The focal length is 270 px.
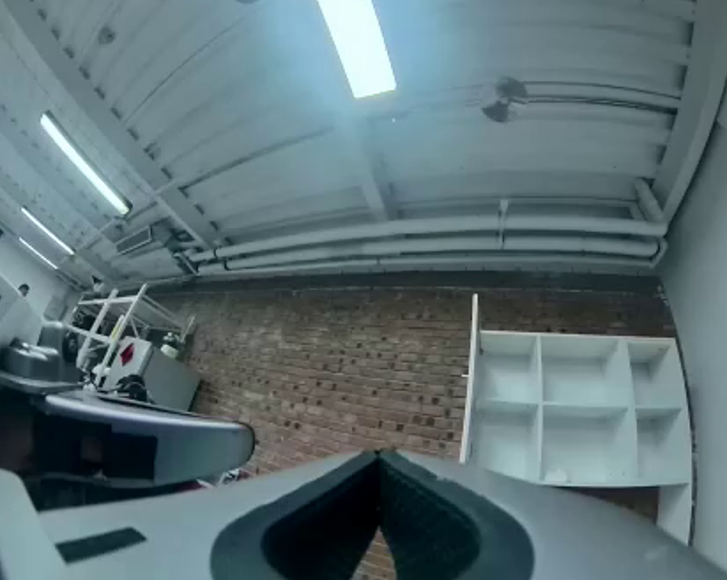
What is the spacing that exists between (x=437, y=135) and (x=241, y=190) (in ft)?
5.310

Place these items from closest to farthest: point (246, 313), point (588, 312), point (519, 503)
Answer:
point (519, 503) → point (588, 312) → point (246, 313)

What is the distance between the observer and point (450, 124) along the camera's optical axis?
1.354 meters

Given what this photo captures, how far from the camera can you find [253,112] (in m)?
1.547

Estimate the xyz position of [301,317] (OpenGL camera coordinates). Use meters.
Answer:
(-0.474, -0.204, -2.009)

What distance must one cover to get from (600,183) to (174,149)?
308.7cm

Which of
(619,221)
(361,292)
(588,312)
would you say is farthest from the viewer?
(361,292)

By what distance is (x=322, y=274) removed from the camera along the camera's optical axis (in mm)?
2221

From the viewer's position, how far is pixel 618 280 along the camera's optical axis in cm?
130.5

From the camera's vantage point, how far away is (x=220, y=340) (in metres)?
2.206

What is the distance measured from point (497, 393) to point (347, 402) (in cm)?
84.3

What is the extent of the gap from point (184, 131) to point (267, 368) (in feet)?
6.277

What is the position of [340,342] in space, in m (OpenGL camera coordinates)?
(-0.156, -0.346, -1.753)

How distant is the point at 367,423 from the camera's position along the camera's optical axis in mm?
1364

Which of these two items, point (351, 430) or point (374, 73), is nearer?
point (374, 73)

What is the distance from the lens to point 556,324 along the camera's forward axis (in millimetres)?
1312

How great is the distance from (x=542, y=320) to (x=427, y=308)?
0.707 meters

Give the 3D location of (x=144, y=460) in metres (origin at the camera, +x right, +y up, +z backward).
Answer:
(-0.101, -0.073, -0.087)

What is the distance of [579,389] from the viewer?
1.008 metres

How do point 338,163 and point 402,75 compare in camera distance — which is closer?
point 402,75

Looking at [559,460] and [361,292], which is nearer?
[559,460]

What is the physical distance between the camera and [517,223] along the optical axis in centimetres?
130.0

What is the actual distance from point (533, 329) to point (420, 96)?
4.702 feet
